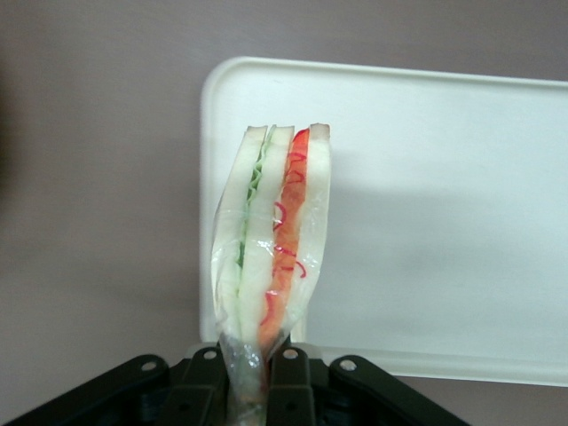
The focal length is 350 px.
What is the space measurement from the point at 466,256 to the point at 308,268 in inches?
8.98

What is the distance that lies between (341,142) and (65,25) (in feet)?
0.742

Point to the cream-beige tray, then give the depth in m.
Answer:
[444,196], 0.284 m

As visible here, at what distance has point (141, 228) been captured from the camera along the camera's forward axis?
0.298 meters

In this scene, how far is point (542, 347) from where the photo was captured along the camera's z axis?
0.319 metres

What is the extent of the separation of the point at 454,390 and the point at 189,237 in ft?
0.964

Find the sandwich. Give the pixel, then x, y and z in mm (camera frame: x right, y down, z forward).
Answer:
[271, 244], at (-5, 10, 122)

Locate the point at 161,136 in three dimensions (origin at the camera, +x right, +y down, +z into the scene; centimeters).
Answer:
(-10.0, -6.6, 27.7)

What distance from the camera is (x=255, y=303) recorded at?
0.117 meters

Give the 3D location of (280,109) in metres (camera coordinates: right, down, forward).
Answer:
(-0.004, -0.084, 0.268)

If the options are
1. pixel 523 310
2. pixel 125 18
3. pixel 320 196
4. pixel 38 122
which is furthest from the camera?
pixel 523 310

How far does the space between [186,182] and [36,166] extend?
0.126m

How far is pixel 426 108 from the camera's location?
26.6 cm

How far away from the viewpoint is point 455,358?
0.324 metres

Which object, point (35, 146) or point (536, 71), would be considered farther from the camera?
point (35, 146)

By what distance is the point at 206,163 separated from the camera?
0.280 m

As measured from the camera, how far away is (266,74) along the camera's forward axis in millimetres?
261

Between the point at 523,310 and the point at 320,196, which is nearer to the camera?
the point at 320,196

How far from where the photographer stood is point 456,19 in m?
0.250
